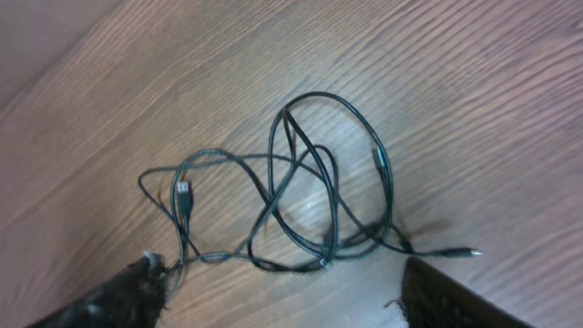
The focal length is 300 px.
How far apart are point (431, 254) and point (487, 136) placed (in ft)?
0.458

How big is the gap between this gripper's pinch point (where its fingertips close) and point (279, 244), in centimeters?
27.0

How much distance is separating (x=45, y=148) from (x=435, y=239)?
0.550 m

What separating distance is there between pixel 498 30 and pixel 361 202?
0.769ft

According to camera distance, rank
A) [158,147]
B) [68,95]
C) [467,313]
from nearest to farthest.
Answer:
[467,313]
[158,147]
[68,95]

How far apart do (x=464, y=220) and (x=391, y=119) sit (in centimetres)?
13.2

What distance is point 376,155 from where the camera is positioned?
334mm

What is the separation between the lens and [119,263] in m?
0.406

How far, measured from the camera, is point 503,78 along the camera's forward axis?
12.14 inches

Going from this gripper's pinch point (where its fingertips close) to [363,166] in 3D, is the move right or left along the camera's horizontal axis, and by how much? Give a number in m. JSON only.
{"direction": "right", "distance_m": 0.085}

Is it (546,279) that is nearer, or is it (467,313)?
(467,313)

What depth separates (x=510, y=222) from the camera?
30.3 centimetres

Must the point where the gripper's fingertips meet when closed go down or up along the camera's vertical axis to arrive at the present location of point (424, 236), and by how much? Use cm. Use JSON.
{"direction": "down", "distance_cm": 4.6}

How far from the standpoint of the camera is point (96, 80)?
16.66 inches

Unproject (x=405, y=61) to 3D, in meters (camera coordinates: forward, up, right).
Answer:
(0.330, 0.113, 0.131)

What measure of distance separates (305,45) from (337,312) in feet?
1.043

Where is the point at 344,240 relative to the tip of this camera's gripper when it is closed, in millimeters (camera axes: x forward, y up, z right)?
(245, -54, 64)

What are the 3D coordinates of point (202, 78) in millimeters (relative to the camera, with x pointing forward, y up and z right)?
(385, 109, -113)

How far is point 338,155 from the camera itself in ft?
1.128

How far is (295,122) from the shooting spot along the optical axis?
35.6cm

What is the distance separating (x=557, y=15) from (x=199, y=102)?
1.332 feet

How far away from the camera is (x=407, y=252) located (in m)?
0.324

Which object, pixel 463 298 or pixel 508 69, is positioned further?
pixel 508 69

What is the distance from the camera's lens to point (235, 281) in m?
0.368

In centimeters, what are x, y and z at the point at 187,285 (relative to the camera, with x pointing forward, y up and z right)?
(38.2, -16.0, -13.2)

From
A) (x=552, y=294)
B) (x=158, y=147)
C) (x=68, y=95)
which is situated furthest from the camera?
(x=68, y=95)

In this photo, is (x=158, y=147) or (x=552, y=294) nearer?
(x=552, y=294)
